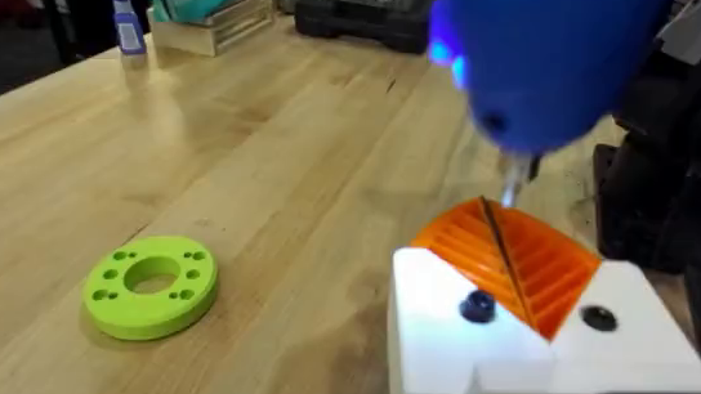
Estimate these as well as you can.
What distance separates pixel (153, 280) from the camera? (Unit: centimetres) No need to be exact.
~37 cm

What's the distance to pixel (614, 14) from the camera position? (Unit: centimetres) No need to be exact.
~10 cm

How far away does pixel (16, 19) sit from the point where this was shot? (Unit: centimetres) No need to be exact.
~306 cm

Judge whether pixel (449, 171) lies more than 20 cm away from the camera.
yes

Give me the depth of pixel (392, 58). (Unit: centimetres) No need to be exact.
~76 cm

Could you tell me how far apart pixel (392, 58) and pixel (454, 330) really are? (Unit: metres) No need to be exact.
~0.71 m

